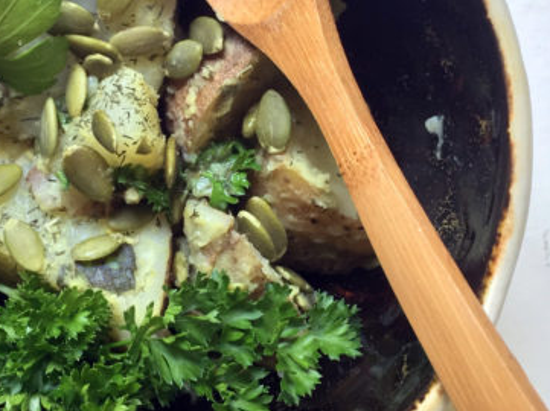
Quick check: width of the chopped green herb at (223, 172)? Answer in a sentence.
That'd be about 1.2 cm.

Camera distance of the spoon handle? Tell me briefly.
Around 22.1 cm.

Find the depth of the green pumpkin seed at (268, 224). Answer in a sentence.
It's 25.2 cm away.

